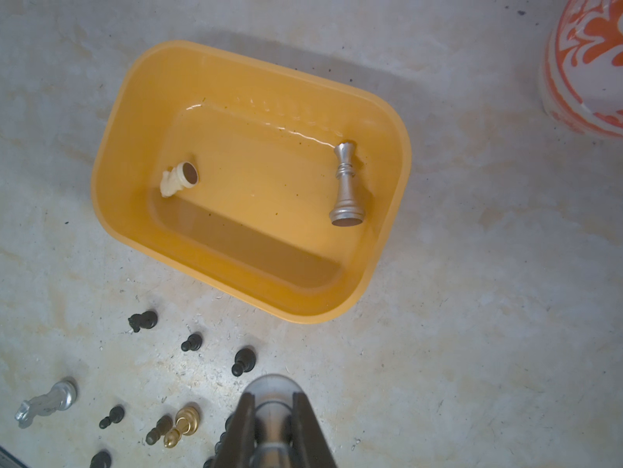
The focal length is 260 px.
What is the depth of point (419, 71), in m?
0.244
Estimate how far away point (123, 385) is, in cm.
28.8
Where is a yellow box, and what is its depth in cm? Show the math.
Location: (109, 163)
Opposite edges: (106, 129), (391, 228)
Span in the image = sqrt((391 - 106)^2 + (228 - 129)^2) = 302 px
Real span ≈ 24.4 cm
Depth = focal length * real span / span in the image = 260 * 24.4 / 302 = 21.0 cm
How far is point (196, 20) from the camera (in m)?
0.289
